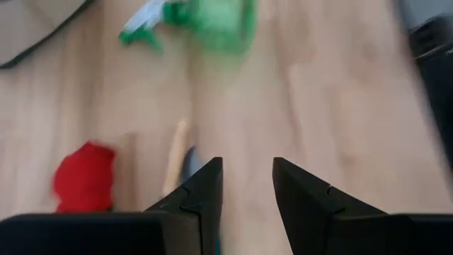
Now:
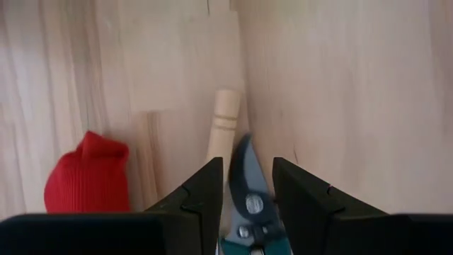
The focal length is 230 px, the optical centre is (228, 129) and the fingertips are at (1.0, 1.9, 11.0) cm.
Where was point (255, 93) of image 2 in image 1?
[199, 125]
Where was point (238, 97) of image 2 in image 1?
[188, 126]
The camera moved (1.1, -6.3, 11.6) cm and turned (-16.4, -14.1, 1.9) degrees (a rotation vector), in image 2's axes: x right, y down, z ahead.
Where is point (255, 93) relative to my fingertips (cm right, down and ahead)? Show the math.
Match in image 1: (199, 125)
Lens distortion: small
Corrected for the turn = (199, 125) rotated by (16.4, 14.1, -1.9) degrees = (255, 57)
Parallax in y = 57 - 93 = -36 px
Pixels from centre = 57 - 129 = -72 px
Depth = (focal length * move down - pixels from centre * move ahead) / parallax = (230 * (-6.3) - (-72) * 11.6) / (-36) = (-1449 - (-835.2)) / (-36) = -613.8 / (-36) = 17.0 cm
Right of the camera = (x - centre x) * depth / focal length = (255 - 228) * 17.0 / 230 = 2.0 cm
Down from the camera = (y - centre y) * depth / focal length = (93 - 129) * 17.0 / 230 = -2.7 cm
From the fingertips = (right, down, depth) - fingertips = (2.0, -2.7, 17.0) - (1.0, 1.9, 11.0) = (1.0, -4.6, 6.0) cm
If I closed now, would that point be between the fingertips? no
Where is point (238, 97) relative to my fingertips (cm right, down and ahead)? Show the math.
Match in image 1: (188, 126)
Lens distortion: small
Corrected for the turn = (188, 126) rotated by (16.4, 14.1, -1.9) degrees = (244, 59)
Parallax in y = 59 - 97 = -38 px
Pixels from centre = 59 - 129 = -70 px
Depth = (focal length * move down - pixels from centre * move ahead) / parallax = (230 * (-6.3) - (-70) * 11.6) / (-38) = (-1449 - (-812)) / (-38) = -637 / (-38) = 16.8 cm
Right of the camera = (x - centre x) * depth / focal length = (238 - 228) * 16.8 / 230 = 0.7 cm
Down from the camera = (y - centre y) * depth / focal length = (97 - 129) * 16.8 / 230 = -2.3 cm
From the fingertips = (right, down, depth) - fingertips = (0.7, -2.3, 16.8) - (1.0, 1.9, 11.0) = (-0.3, -4.2, 5.8) cm
If I closed now, would that point be between the fingertips? no
